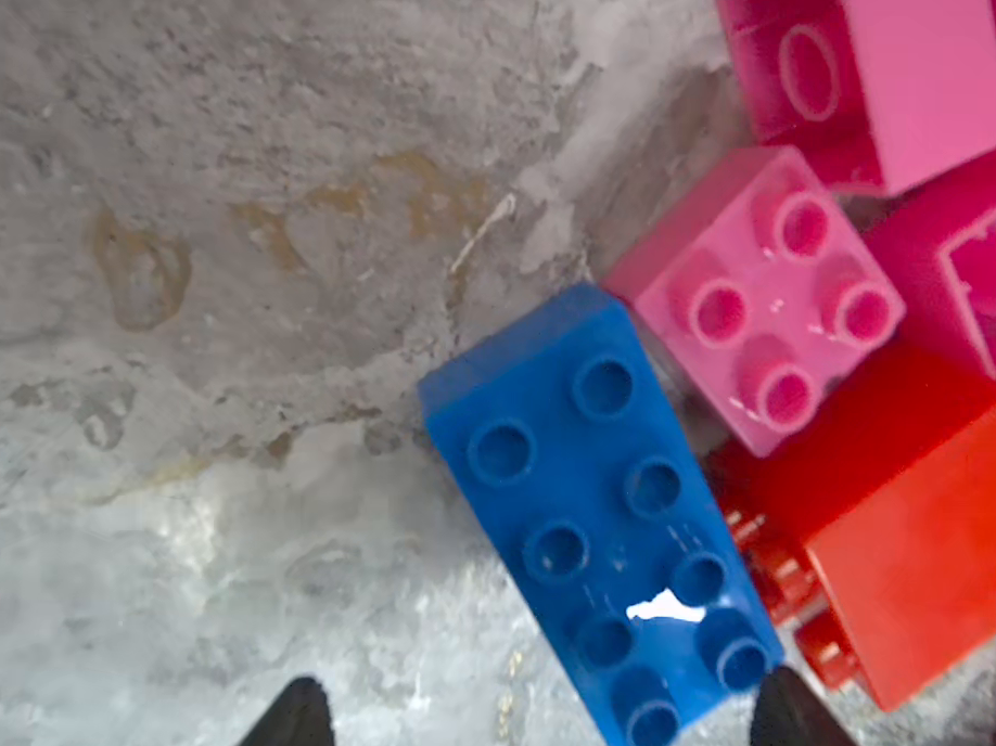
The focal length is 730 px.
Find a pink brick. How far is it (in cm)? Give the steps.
Pixel: (752, 281)
Endpoints: (680, 365), (846, 219)
Size in the image = √((846 - 680)² + (365 - 219)²) = 221 px
Physical size ≈ 3.0 cm
Depth = focal length × physical size / size in the image = 730 × 3.0 / 221 = 9.9 cm
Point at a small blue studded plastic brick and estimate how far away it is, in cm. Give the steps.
Pixel: (550, 416)
Endpoints: (514, 577), (699, 470)
Size in the image = √((699 - 514)² + (577 - 470)²) = 214 px
Physical size ≈ 3.0 cm
Depth = focal length × physical size / size in the image = 730 × 3.0 / 214 = 10.2 cm
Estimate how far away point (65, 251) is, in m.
0.103
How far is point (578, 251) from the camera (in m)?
0.119
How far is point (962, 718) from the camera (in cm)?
15.2
